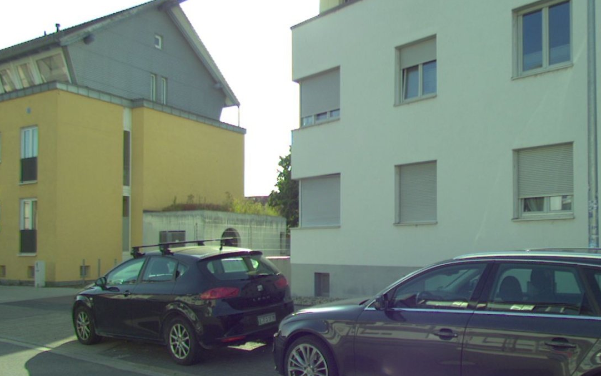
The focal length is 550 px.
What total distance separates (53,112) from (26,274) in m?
6.26

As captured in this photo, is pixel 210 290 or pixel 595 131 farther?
pixel 595 131

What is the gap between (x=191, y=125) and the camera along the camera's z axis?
27082 millimetres

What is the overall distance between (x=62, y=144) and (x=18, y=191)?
9.68 ft

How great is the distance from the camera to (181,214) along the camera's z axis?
22.9 metres

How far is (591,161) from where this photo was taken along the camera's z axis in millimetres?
8369

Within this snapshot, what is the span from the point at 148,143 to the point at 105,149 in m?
1.79

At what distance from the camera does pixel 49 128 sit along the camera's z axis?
2222cm

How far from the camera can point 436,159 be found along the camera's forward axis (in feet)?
40.1

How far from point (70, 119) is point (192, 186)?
6.28m

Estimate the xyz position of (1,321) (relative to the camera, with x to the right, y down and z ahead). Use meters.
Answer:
(-6.23, 2.74, 11.86)

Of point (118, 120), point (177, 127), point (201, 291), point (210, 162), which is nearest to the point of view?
point (201, 291)

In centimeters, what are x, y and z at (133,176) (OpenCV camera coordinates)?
(-718, -46, 2463)

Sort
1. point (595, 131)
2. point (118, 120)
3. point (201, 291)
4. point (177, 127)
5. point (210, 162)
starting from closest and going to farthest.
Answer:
point (201, 291) < point (595, 131) < point (118, 120) < point (177, 127) < point (210, 162)

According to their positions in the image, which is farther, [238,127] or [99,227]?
[238,127]

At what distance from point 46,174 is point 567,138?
62.5ft

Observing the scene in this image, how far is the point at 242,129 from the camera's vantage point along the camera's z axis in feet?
98.5

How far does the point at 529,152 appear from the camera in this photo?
1065 cm

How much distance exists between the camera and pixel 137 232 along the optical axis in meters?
24.2

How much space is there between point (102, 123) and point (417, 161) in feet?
51.4

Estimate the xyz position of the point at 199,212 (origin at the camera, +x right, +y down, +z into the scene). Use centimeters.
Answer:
(-400, 99, 2234)

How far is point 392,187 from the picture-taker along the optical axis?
42.5 ft
